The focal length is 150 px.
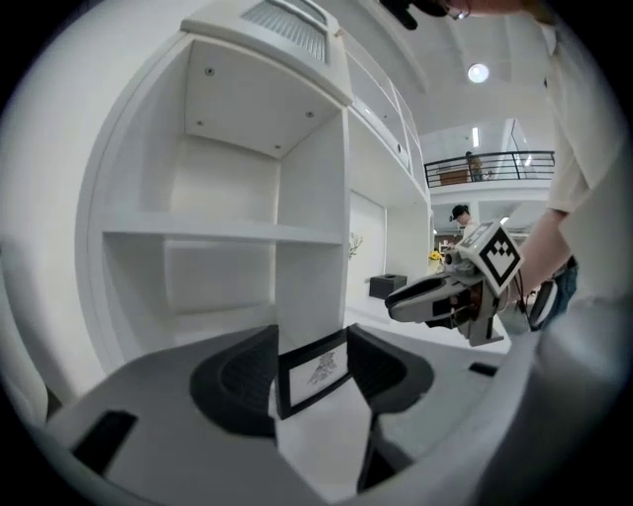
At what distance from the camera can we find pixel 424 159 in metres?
3.652

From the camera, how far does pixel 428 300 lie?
0.505ft

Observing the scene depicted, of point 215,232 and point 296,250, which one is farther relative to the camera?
point 296,250

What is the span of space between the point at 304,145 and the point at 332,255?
0.253m

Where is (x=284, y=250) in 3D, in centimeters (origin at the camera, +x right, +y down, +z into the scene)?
(-7.4, -0.4, 34.2)

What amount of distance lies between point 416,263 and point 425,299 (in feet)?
2.232

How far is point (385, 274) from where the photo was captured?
2.612 ft

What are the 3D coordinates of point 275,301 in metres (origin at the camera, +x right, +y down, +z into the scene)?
(-0.110, 0.135, 0.385)

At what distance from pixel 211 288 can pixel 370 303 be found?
570mm

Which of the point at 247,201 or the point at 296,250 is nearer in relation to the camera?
the point at 296,250

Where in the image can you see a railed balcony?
(484,167)

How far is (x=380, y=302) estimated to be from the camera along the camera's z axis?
1.970ft

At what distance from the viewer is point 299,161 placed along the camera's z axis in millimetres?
302

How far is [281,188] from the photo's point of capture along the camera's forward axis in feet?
1.189

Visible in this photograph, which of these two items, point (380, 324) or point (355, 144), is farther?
point (380, 324)

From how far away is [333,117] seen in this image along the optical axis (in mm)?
218

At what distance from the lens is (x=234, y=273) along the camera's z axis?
13.41 inches

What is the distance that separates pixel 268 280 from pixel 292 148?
1.150 feet
